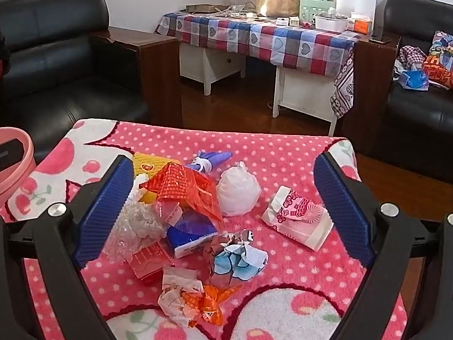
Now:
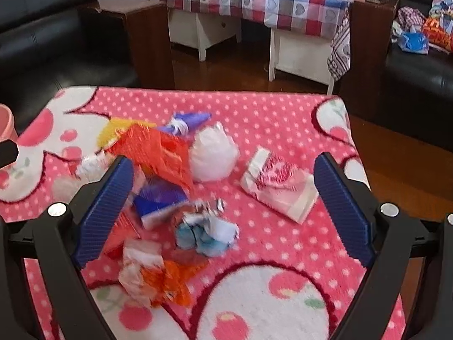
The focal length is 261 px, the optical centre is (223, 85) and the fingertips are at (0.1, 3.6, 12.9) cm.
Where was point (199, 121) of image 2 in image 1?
[221, 160]
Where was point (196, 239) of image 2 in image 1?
[232, 266]
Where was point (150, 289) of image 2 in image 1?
[190, 310]
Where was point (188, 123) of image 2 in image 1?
[211, 161]
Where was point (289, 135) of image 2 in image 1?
[303, 174]
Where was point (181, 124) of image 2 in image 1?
[205, 162]
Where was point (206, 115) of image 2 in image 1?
[228, 155]
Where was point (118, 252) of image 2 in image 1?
[153, 278]
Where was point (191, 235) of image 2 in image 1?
[227, 262]
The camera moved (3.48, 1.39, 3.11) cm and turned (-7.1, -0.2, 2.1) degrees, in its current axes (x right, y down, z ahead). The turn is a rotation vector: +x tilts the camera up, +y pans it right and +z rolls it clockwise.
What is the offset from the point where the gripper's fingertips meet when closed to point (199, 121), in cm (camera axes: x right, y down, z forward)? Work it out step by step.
Match in image 1: (221, 160)
Lens distortion: small
Corrected for the turn = (221, 160) rotated by (7.1, 0.2, -2.1) degrees = (224, 126)
Parallax in x = 224 - 199 = 25 px
Pixels from centre = 224 - 223 = 1 px
Depth = (focal length * move right - pixels from centre * move ahead) / parallax = (261 * 3.48 - 1 * 3.11) / 25 = (908.28 - 3.11) / 25 = 905.17 / 25 = 36.2 cm
Right of the camera ~ -3.5 cm
Down from the camera ~ 5.0 cm
From the fingertips = (right, down, depth) - fingertips = (-3.5, 5.0, 36.2) - (0.1, 3.6, 12.9) = (-3.6, 1.4, 23.3) cm
Between the fingers? no
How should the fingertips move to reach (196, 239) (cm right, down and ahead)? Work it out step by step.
Match in image 1: (232, 266)
Lens distortion: too large to triangulate
Depth ~ 17.6 cm
Right of the camera ~ -2.1 cm
Down from the camera ~ 12.0 cm
From the fingertips = (right, down, depth) - fingertips = (-2.1, 12.0, 17.6) - (0.1, 3.6, 12.9) = (-2.2, 8.4, 4.7) cm
Between the fingers? no
